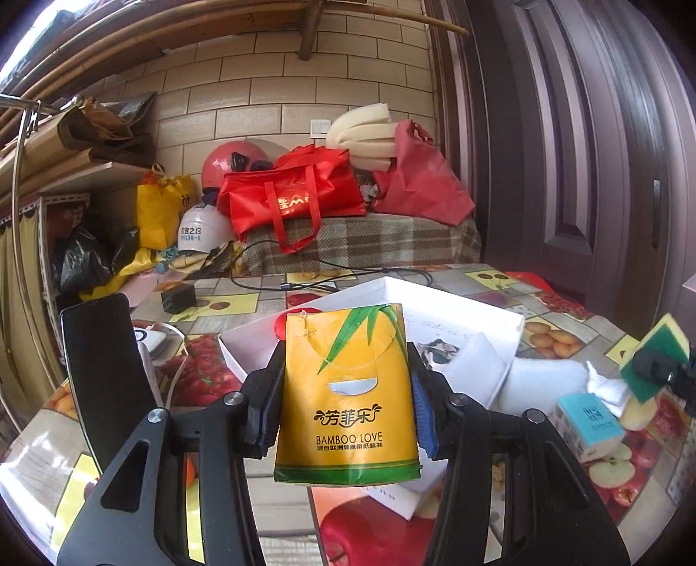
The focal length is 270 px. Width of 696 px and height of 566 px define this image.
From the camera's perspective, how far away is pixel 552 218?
0.667 meters

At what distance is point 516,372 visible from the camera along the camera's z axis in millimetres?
196

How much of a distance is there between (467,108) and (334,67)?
574 millimetres

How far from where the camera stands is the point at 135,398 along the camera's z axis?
13.7 cm

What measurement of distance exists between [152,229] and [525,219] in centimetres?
126.5

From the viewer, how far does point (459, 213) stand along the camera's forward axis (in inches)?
28.19

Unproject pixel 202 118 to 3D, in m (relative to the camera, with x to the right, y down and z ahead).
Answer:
(-0.567, -0.669, 0.813)

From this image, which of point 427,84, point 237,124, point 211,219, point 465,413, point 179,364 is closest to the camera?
point 465,413

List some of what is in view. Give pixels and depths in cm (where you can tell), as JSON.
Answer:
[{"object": "white glove", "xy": [609, 390]}, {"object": "black phone", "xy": [102, 379]}, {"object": "blue tissue pack", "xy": [587, 420]}, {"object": "white box", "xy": [461, 305], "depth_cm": 36.8}, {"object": "white foam block", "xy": [472, 362], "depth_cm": 20.5}]

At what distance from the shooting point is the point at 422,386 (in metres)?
0.084

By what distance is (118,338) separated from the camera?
5.92 inches

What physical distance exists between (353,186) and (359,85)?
0.584 m

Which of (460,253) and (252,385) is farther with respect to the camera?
(460,253)

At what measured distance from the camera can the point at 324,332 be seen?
0.102 m

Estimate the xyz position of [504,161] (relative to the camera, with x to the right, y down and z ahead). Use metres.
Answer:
(0.548, -0.422, 0.726)

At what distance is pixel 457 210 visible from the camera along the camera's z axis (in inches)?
28.15

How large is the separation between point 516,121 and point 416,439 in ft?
3.534

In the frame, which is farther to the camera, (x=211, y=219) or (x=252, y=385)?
(x=211, y=219)
